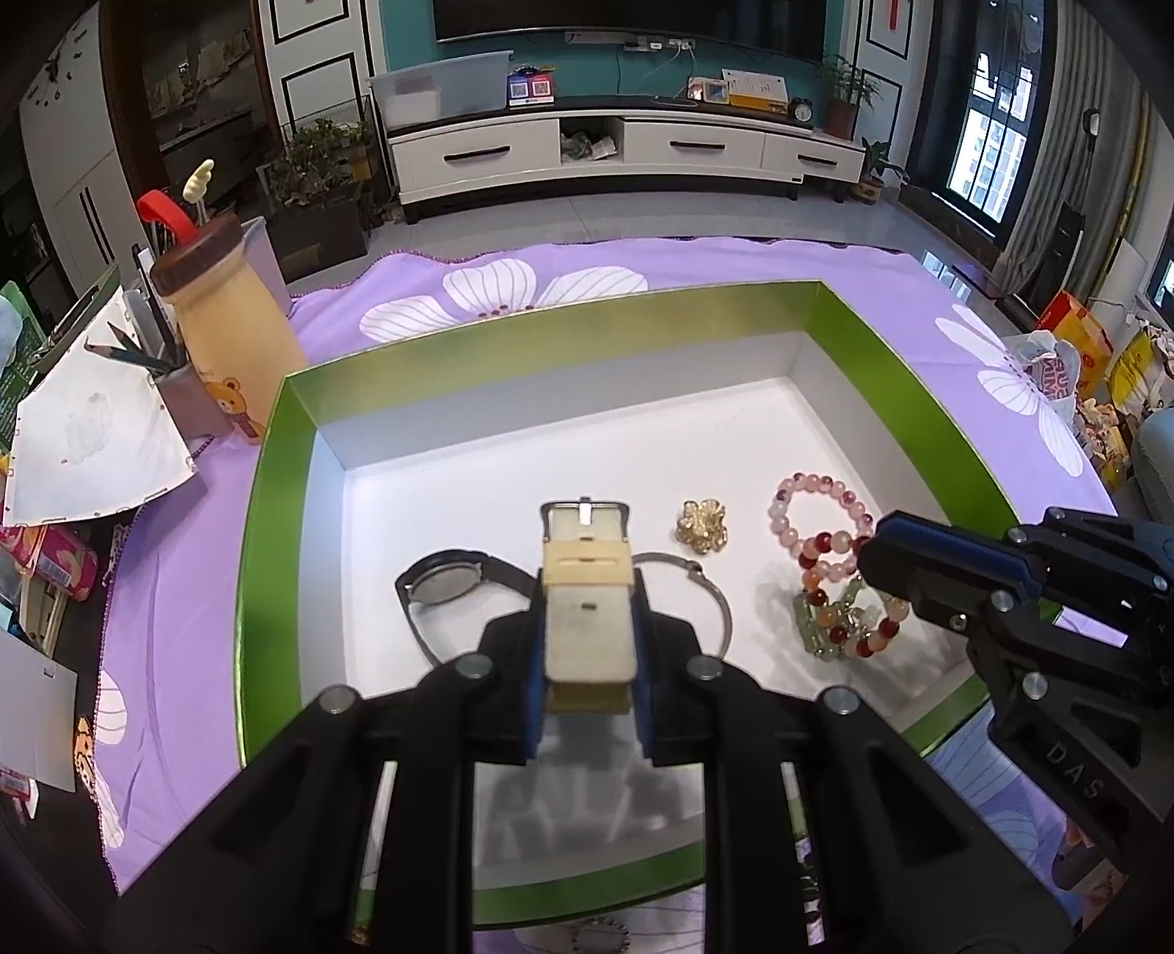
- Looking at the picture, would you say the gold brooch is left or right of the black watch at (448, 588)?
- Right
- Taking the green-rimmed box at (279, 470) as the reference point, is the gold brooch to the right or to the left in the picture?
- Right
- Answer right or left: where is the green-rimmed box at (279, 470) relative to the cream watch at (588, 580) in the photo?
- Left
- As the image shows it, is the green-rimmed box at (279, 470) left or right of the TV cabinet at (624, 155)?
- Left
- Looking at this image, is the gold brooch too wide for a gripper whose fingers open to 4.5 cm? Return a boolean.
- False
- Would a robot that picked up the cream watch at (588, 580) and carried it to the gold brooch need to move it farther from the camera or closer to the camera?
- Farther
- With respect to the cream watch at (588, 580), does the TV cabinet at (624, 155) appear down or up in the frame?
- Up
